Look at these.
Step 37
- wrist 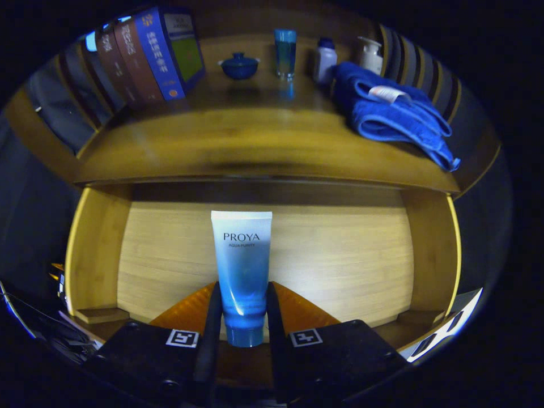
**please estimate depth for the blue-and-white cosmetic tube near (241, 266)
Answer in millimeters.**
119

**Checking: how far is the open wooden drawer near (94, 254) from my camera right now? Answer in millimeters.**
154

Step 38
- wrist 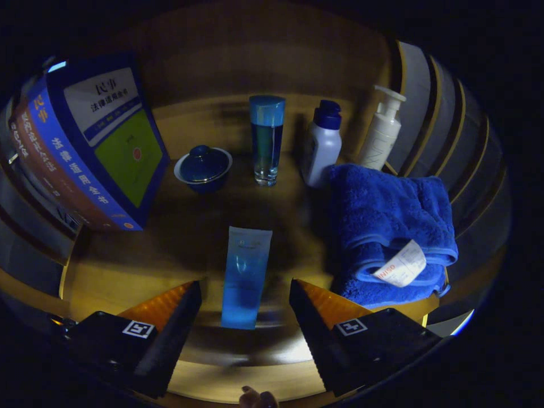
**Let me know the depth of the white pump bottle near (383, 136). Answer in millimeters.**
209

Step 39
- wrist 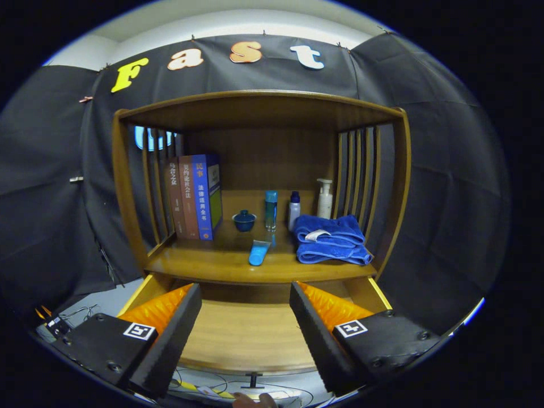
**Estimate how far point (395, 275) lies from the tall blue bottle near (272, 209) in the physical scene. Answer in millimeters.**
889

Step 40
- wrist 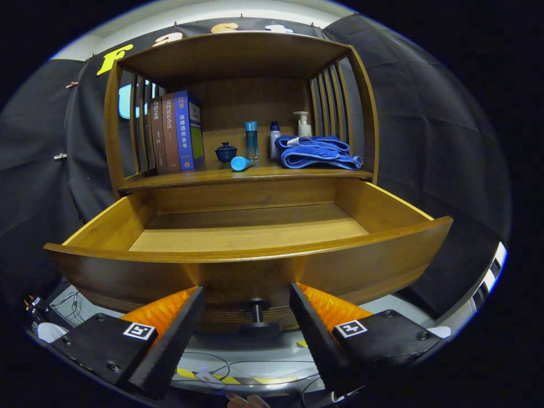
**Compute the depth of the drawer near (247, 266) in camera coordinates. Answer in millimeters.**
120

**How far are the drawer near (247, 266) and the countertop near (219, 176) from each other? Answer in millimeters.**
243

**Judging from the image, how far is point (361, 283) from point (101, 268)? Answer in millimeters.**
250

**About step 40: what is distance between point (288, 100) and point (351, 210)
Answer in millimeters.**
496

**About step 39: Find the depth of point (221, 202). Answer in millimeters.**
646

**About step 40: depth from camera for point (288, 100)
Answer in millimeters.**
582

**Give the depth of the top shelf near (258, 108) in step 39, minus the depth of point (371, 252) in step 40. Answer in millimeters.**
190

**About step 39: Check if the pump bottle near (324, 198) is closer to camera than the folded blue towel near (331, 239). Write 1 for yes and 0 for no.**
0

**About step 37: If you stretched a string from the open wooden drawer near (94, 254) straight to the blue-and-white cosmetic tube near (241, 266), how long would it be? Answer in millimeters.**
222

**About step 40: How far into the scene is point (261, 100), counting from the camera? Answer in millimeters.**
572

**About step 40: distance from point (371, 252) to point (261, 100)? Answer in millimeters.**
652

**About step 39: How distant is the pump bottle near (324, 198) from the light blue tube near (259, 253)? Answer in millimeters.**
304

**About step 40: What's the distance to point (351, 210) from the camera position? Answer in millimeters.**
408

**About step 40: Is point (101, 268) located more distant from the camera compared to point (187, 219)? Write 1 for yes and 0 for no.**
0

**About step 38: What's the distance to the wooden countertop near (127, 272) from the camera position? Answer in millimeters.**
159

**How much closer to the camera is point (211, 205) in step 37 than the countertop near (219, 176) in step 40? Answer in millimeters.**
62

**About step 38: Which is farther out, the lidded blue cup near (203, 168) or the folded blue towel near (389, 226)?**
lidded blue cup

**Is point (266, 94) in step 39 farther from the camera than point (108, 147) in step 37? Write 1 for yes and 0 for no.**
1

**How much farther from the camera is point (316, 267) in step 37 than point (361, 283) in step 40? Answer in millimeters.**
77

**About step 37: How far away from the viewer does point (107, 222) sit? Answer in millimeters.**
191

